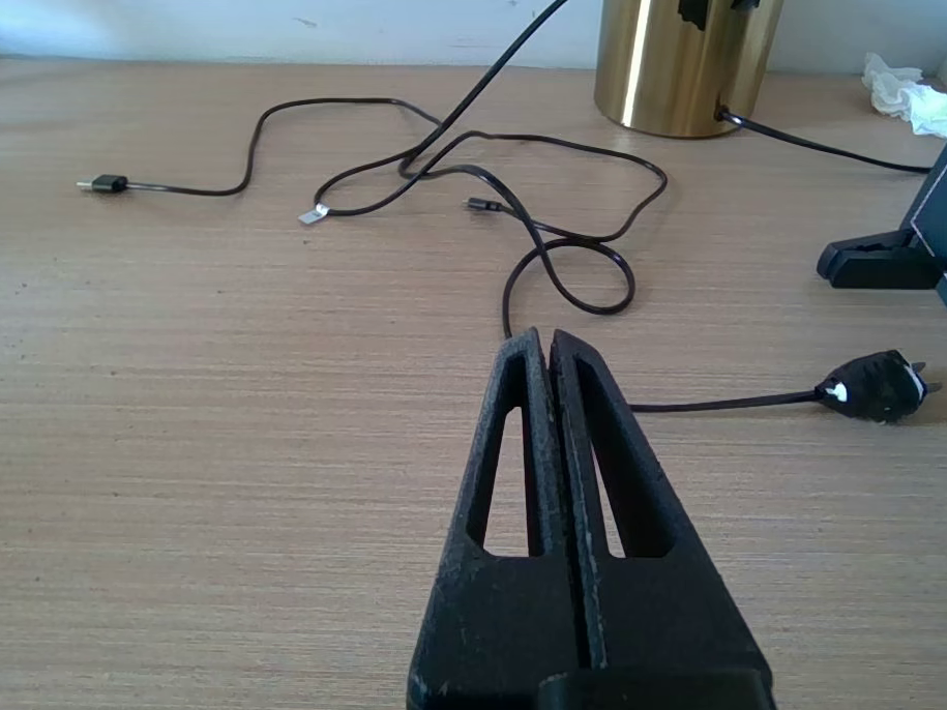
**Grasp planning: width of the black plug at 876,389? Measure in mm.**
33 mm, roughly.

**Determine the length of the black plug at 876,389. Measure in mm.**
I'd say 49 mm.

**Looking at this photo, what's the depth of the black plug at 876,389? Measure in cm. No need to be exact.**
31 cm from the camera.

